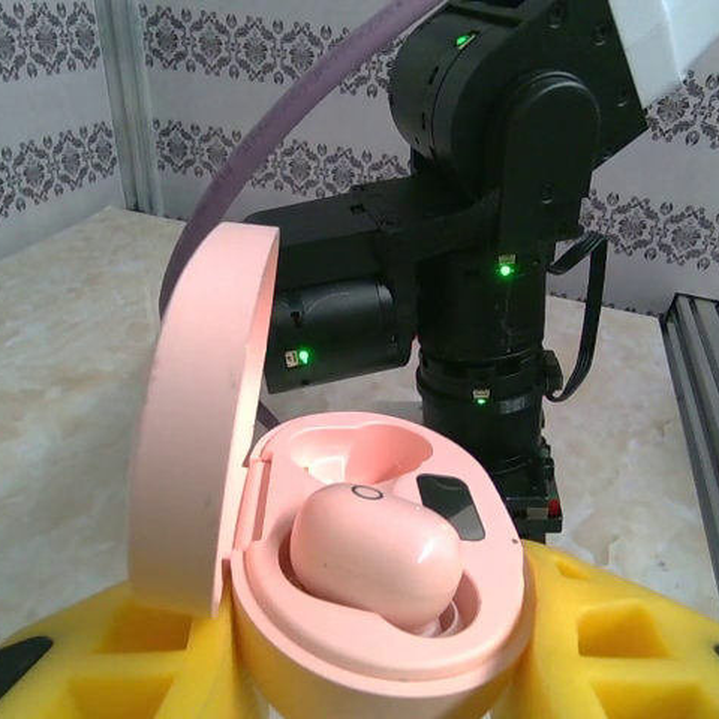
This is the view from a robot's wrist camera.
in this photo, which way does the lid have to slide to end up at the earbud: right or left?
Right

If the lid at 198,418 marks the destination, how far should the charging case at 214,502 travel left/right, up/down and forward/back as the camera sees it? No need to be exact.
Left: 2 mm, up: 9 mm, back: 0 mm

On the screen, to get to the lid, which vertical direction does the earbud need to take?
Up

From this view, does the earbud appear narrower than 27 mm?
Yes

